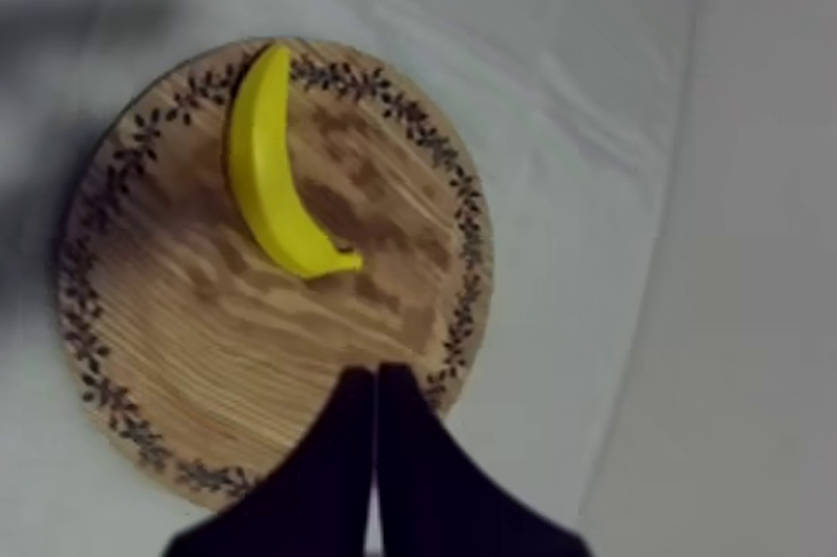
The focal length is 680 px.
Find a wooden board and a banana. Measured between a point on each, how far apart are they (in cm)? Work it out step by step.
Wooden board: at (210, 342), depth: about 38.2 cm
Banana: at (292, 238), depth: about 37.4 cm
Difference in the image plane: about 7.9 cm
Depth difference = 38.2 - 37.4 = 0.8 cm
Distance = sqrt(difference in the image plane^2 + depth difference^2) = sqrt(7.9^2 + 0.8^2) = 7.9 cm
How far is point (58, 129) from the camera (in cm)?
32.4
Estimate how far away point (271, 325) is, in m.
0.40
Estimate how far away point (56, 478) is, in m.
0.33
